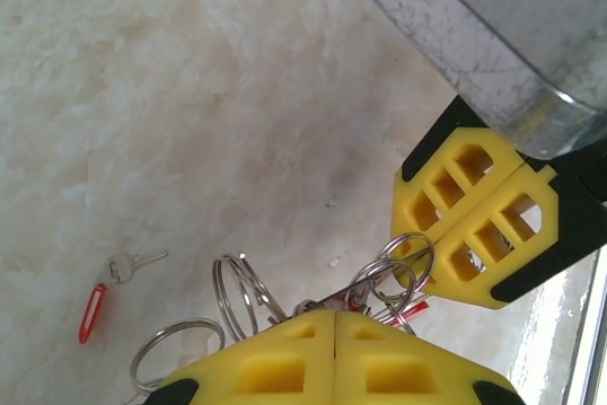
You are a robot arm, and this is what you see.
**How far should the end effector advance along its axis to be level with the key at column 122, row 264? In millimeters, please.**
238 millimetres

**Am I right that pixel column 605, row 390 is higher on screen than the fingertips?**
no

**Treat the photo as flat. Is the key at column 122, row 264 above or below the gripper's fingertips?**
above

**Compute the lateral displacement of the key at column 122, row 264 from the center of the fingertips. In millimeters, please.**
184 millimetres to the left

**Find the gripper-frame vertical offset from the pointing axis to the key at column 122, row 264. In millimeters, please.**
168 millimetres down

